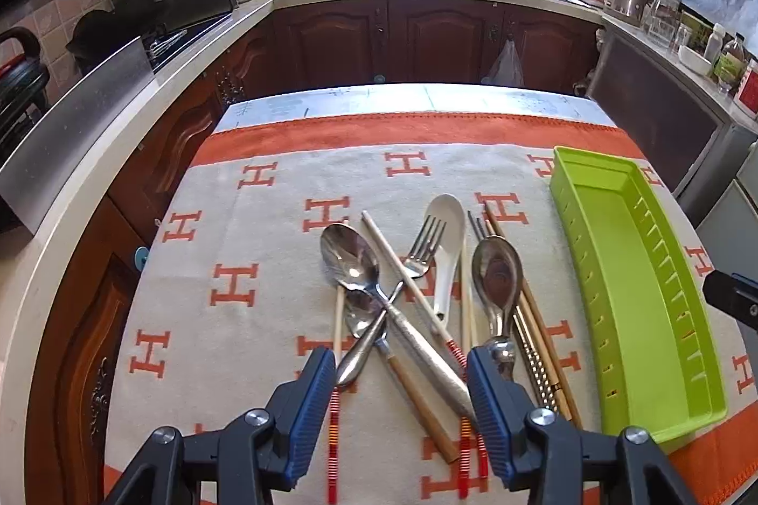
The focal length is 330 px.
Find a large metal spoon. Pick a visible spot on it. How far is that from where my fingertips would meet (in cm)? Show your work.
Where the fingertips would meet: pixel (400, 350), depth ≈ 13.1 cm
Large metal spoon: pixel (498, 272), depth ≈ 24.9 cm
Ahead = object depth - fingertip depth = 24.9 - 13.1 = 11.8 cm
Right of the fingertips ≈ 7.6 cm
Down from the fingertips ≈ -2.8 cm
Total distance = √(ahead² + right² + down²) = √(11.8² + 7.6² + (-2.8)²) = 14.3 cm
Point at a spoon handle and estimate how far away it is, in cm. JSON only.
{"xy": [453, 391], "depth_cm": 22.0}
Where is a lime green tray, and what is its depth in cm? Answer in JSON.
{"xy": [657, 364], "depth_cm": 22.1}
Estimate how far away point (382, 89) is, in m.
0.474
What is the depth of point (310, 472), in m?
0.188
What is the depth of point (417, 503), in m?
0.177
